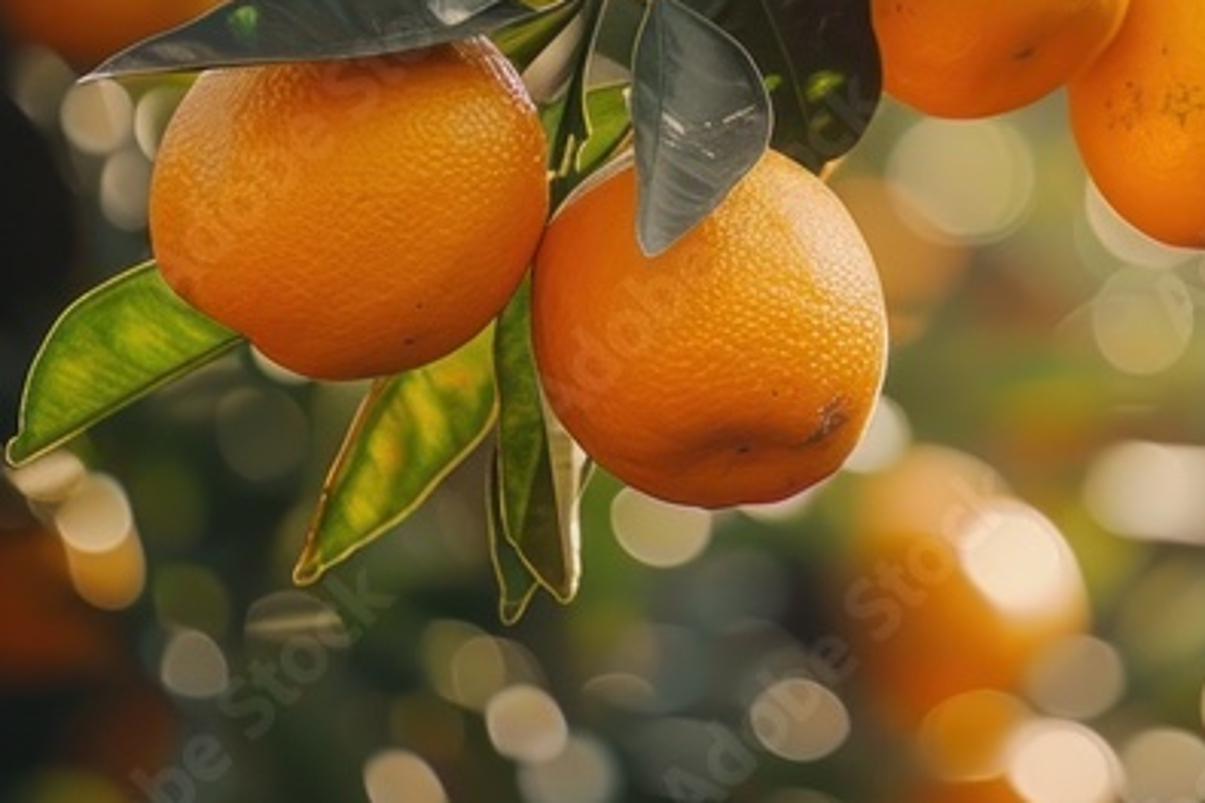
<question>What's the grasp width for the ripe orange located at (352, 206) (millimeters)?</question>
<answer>~73 millimeters</answer>
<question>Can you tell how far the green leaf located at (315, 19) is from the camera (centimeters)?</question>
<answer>~62.1 centimeters</answer>
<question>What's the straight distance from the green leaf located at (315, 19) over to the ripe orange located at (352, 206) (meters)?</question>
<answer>~0.036 meters</answer>
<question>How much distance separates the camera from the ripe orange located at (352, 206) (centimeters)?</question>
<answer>~63.1 centimeters</answer>
